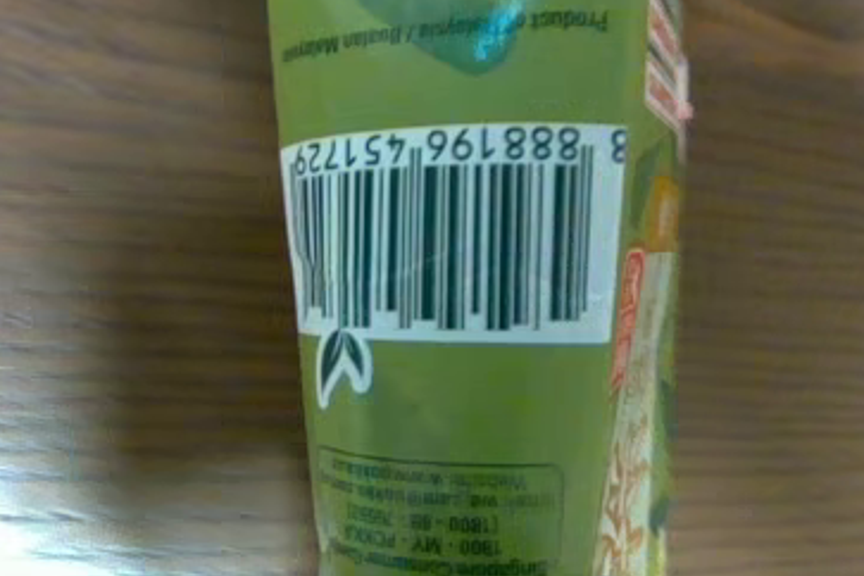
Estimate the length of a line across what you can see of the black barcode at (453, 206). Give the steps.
Real size ≈ 2.0 cm
Edges: (453, 127), (453, 339)
Apparent size = 339 - 127 = 212 px
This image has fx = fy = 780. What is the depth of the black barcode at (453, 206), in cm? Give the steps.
Depth = focal length × real size / apparent size = 780 × 2.0 / 212 = 7.4 cm
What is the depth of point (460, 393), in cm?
7.5
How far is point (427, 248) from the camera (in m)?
0.074
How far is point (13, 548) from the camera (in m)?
0.113
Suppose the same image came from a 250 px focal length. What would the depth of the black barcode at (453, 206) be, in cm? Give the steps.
Depth = focal length × real size / apparent size = 250 × 2.0 / 212 = 2.4 cm
